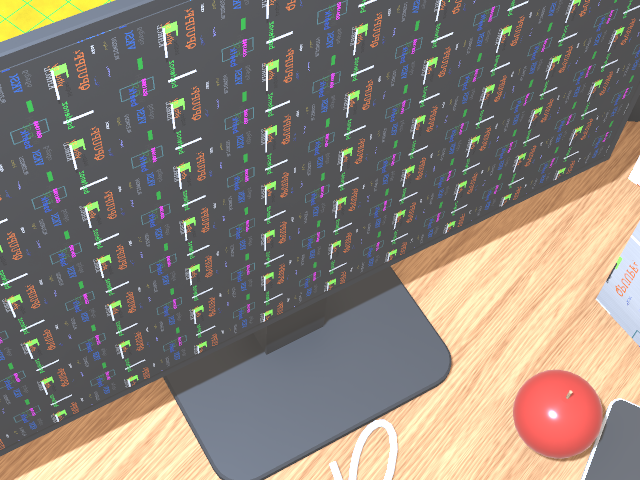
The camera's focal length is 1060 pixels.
Relative to the camera, the monitor at <272, 198> sits at a depth of 66.4 cm.
For the spot at <270, 412> versus the spot at <328, 11>, the deeper object is the spot at <270, 412>.
Measured from the camera, the spot at <504, 159> is 80.0 cm away.
